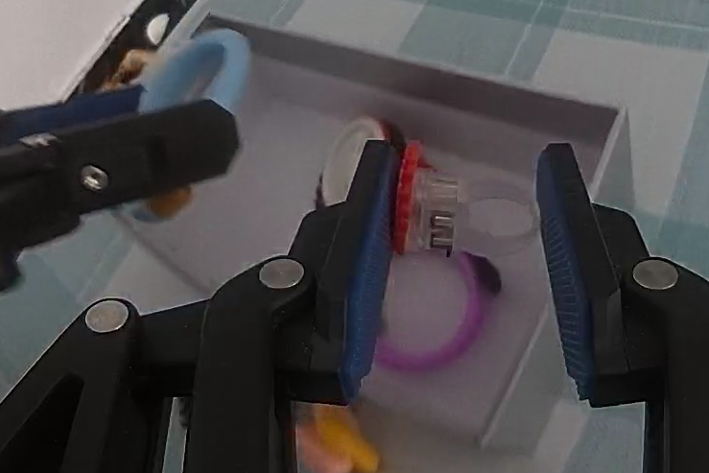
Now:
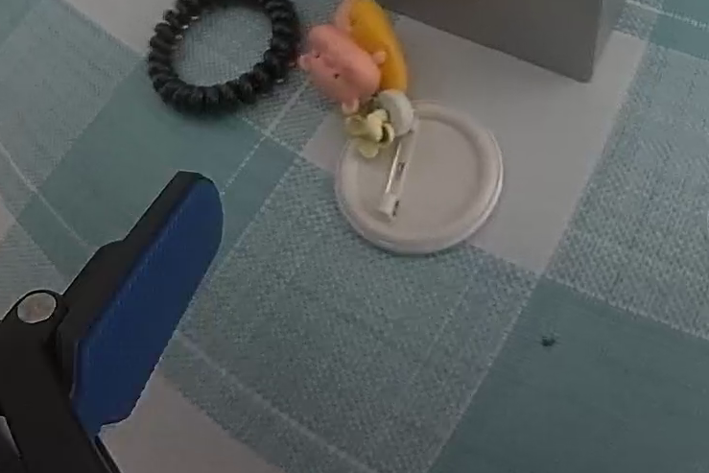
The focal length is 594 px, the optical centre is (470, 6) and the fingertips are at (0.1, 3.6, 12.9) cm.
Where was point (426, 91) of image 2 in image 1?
[396, 462]
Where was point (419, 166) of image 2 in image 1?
out of view
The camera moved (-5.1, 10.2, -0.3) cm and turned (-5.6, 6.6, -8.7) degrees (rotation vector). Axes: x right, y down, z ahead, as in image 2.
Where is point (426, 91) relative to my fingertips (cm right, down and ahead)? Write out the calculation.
Same point in image 1: (396, 462)
Lens distortion: too large to triangulate
Depth ≈ 16.1 cm
Right of the camera = (x − centre x) × depth / focal length = (426 − 470) × 16.1 / 594 = -1.2 cm
Down from the camera = (y − centre y) × depth / focal length = (91 − 6) × 16.1 / 594 = 2.3 cm
Offset = (right, down, depth) − fingertips = (-1.2, 2.3, 16.1) − (0.1, 3.6, 12.9) = (-1.3, -1.3, 3.2) cm
Between the fingers? no
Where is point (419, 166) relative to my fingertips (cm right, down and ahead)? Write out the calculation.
Same point in image 1: out of view, so can't triangulate
Depth ≈ 14.4 cm
Right of the camera = (x − centre x) × depth / focal length = (419 − 470) × 14.4 / 594 = -1.2 cm
Down from the camera = (y − centre y) × depth / focal length = (166 − 6) × 14.4 / 594 = 3.9 cm
Offset = (right, down, depth) − fingertips = (-1.2, 3.9, 14.4) − (0.1, 3.6, 12.9) = (-1.3, 0.3, 1.5) cm
Between the fingers? maybe
